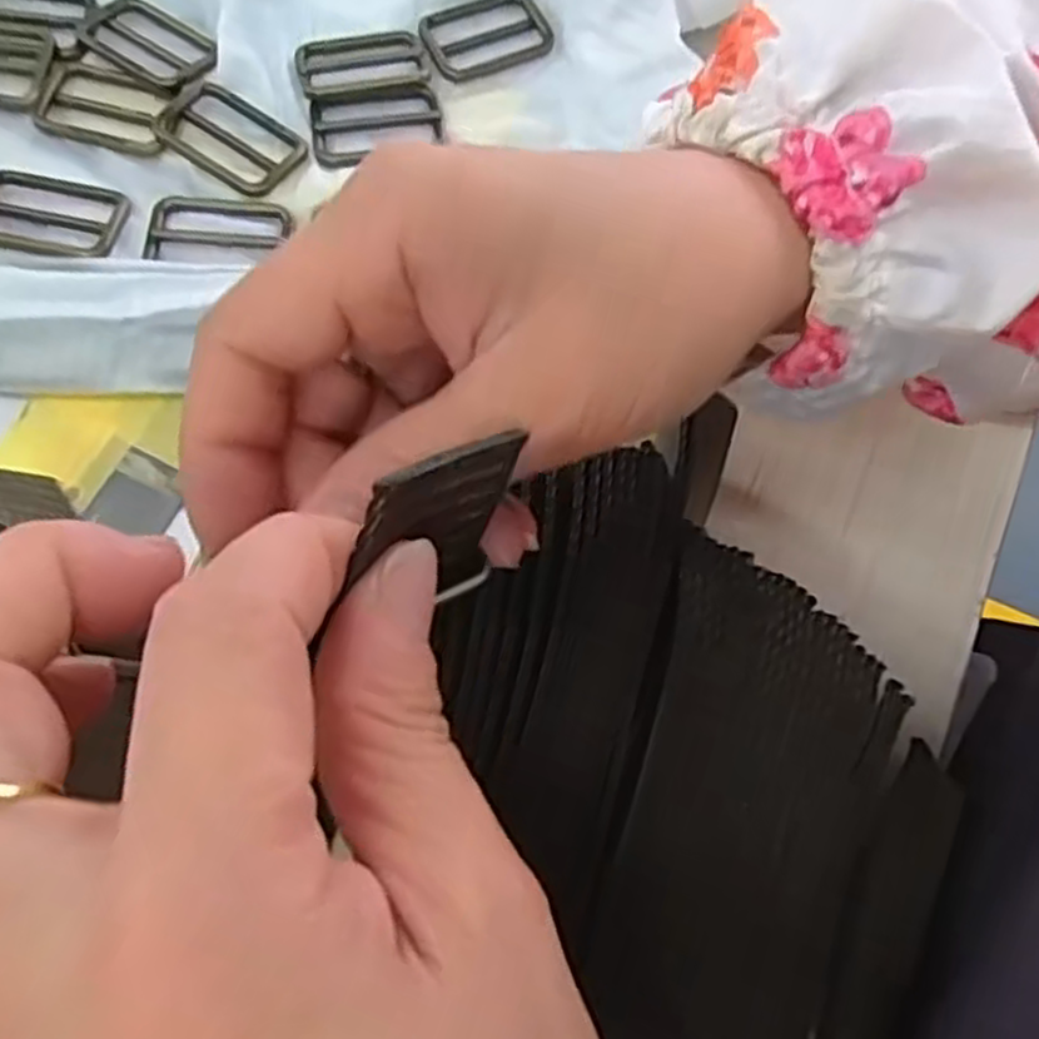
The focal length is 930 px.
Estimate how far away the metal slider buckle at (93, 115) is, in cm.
29.9
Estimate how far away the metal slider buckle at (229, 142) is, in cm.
29.8
